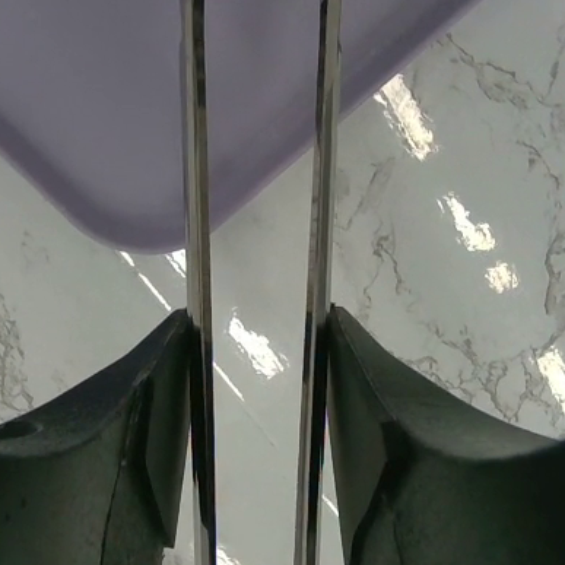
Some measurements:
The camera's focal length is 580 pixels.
Input: Tell me the distance between the camera and the tray @ (29, 6).
Output: approximately 18.1cm
Input: How far should you strafe to line up with the tray @ (29, 6)?
Output: left by 7.3cm
